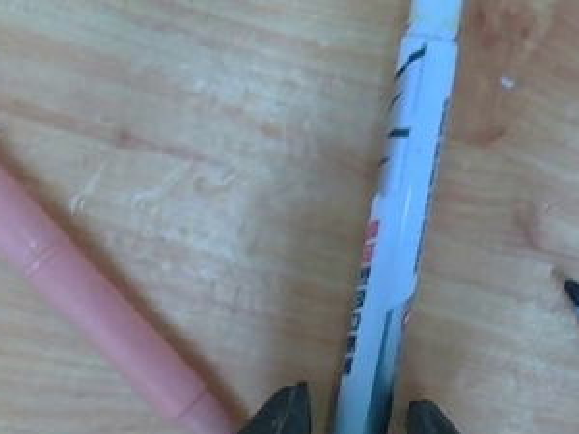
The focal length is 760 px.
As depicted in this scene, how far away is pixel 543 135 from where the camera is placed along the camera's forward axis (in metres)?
0.137

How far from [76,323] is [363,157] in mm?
63

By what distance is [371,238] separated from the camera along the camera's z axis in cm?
13.7

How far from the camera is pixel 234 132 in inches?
5.62

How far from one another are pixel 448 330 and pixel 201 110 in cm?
6.2

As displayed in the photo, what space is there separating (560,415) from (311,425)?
0.050 metres

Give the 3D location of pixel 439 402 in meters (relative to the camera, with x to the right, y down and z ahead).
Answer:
(0.030, 0.037, 0.146)

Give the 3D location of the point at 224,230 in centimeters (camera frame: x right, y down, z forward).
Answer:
(-1.2, 0.3, 14.5)

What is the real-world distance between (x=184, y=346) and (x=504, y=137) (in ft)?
0.240

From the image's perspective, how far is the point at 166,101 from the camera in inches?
5.63

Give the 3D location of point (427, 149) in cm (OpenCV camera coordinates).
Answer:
(2.4, -1.2, 13.3)

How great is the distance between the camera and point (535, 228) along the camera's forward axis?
0.140 meters

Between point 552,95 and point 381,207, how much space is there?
0.037 metres

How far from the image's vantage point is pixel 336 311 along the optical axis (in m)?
0.145

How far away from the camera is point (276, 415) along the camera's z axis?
4.93 inches

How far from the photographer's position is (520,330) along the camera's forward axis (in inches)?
5.60

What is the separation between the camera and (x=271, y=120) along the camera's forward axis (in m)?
0.142

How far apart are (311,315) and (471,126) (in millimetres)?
47
